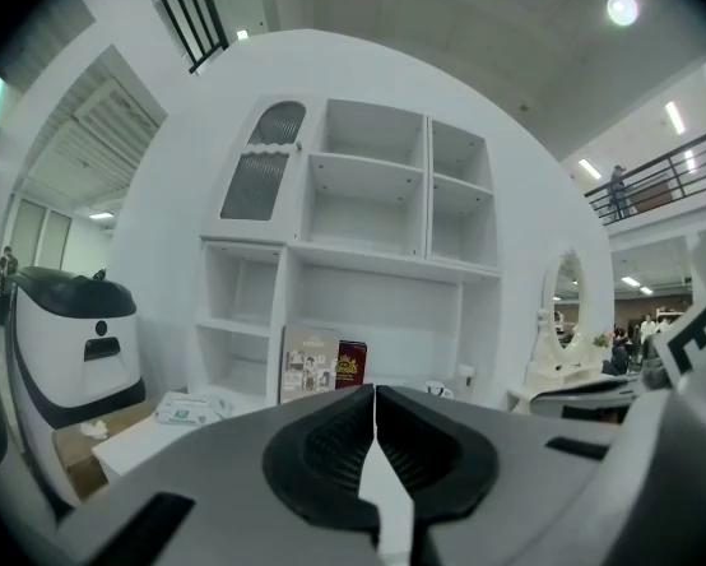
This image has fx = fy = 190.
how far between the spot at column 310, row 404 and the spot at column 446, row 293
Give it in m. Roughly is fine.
0.83 m
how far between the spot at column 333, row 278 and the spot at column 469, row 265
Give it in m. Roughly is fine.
0.51 m
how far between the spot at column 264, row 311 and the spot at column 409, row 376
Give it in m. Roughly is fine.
0.66 m
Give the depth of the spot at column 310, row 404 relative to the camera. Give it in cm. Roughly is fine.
8 cm
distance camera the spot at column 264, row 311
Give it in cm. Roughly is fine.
75 cm
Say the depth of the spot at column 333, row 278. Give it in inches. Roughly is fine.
31 in
